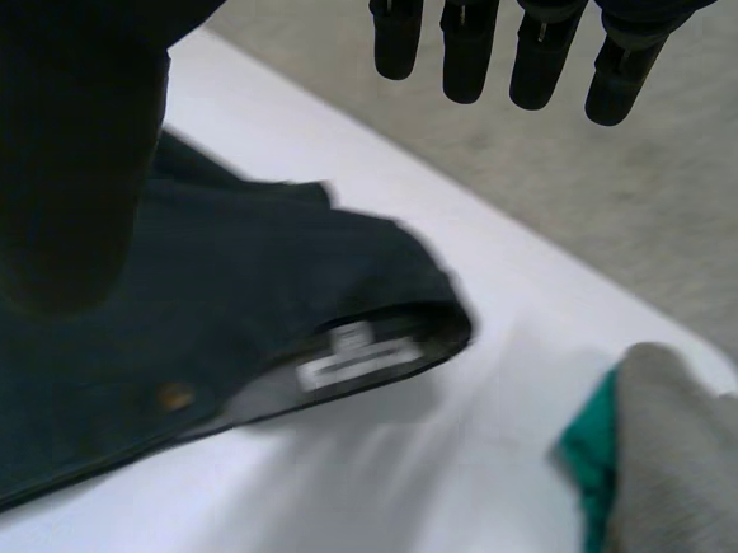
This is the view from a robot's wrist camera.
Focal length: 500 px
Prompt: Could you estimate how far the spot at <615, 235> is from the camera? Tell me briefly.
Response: The depth is 66.1 centimetres.

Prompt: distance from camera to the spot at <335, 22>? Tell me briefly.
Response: 70.7 centimetres, roughly.

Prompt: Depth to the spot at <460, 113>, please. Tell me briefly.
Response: 69.4 centimetres, roughly.

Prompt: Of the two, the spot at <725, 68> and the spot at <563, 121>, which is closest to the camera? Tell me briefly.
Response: The spot at <725, 68> is nearer the lens.

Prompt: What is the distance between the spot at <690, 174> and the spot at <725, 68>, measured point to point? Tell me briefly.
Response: Around 11.8 centimetres.

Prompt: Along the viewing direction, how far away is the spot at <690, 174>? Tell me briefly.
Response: Its depth is about 58.6 centimetres.

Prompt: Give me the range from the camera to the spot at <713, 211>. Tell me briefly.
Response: 58.8 centimetres.

